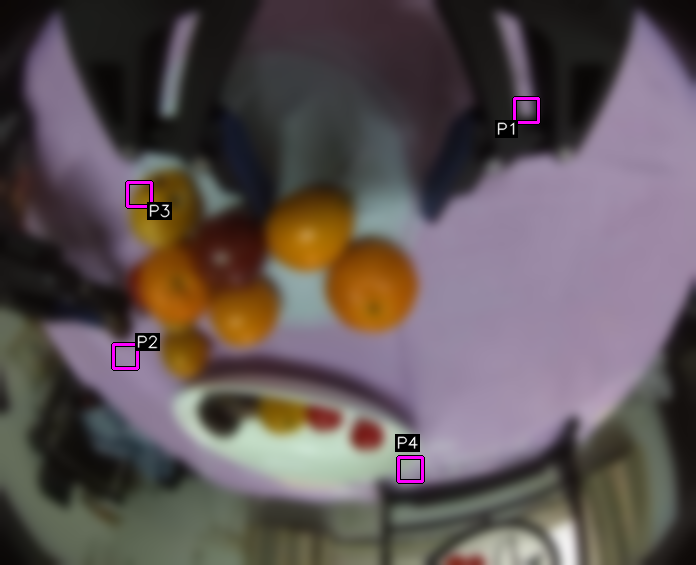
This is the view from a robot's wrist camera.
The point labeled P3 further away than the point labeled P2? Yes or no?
no
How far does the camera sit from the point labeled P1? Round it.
8 cm
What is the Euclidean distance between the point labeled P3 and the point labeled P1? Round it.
19 cm
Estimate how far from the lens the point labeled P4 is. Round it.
32 cm
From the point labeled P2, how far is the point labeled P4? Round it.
40 cm
